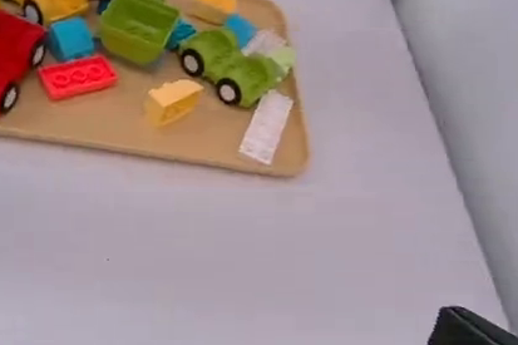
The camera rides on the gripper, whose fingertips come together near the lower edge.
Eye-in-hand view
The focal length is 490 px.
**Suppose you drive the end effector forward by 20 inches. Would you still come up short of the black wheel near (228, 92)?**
no

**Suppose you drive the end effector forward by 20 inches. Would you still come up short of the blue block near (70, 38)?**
no

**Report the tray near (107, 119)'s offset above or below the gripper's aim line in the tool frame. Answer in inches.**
3.5 inches down

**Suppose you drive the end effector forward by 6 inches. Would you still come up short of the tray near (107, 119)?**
yes

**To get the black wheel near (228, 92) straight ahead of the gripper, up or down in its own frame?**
down

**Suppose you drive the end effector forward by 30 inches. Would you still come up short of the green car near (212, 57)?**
no

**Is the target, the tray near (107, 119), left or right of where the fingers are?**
left

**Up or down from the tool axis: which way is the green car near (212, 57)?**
down

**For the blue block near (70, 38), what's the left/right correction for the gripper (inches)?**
4.6 inches left

